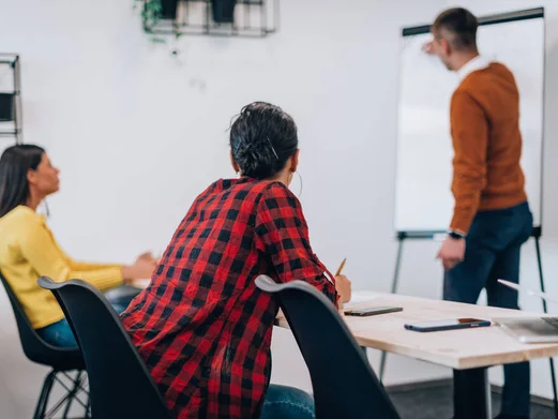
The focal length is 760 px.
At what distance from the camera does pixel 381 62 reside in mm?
4004

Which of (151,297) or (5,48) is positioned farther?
(5,48)

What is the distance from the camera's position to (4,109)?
125 inches

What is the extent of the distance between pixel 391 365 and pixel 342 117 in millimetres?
1335

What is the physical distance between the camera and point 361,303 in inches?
80.4

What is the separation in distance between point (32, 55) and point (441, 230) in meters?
2.03

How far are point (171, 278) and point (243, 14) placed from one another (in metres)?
2.37

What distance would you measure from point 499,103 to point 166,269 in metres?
1.59

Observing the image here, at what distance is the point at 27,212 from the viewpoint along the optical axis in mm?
2721

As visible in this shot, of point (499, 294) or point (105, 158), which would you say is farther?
point (105, 158)

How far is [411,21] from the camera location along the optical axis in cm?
405

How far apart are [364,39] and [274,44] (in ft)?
1.67

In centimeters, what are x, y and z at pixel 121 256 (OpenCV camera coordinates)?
(-73, 22, 350)

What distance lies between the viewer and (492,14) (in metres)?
3.66

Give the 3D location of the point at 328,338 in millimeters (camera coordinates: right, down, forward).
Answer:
(81, 210, 1237)

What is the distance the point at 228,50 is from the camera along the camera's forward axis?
370 cm

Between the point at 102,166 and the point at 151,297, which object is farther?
the point at 102,166

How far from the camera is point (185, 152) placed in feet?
11.9

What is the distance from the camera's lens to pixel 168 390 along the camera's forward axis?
61.8 inches

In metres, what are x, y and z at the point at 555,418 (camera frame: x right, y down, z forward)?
(1.22, 0.92, 3.33)

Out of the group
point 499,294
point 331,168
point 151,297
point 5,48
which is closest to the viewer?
point 151,297

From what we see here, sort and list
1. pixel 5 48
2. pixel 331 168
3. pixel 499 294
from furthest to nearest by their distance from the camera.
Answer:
pixel 331 168 > pixel 5 48 > pixel 499 294

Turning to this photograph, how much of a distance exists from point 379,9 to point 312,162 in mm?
904
